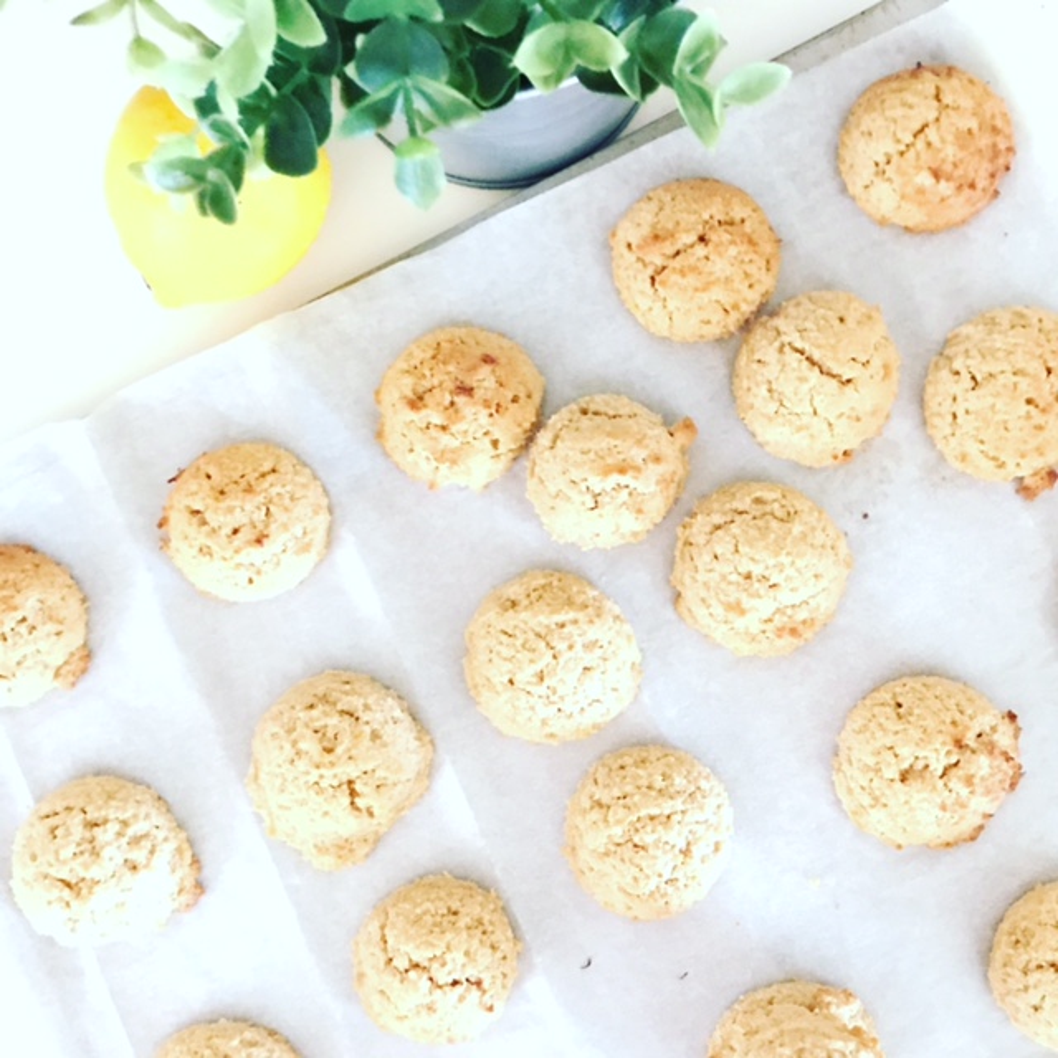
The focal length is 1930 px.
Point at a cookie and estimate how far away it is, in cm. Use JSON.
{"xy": [338, 767], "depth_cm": 54.6}
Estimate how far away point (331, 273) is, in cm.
56.7
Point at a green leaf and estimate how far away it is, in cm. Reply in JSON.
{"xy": [566, 52], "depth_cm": 41.8}
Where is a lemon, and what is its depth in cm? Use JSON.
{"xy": [194, 237], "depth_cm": 51.5}
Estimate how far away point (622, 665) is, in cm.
54.8
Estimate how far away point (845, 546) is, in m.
0.551
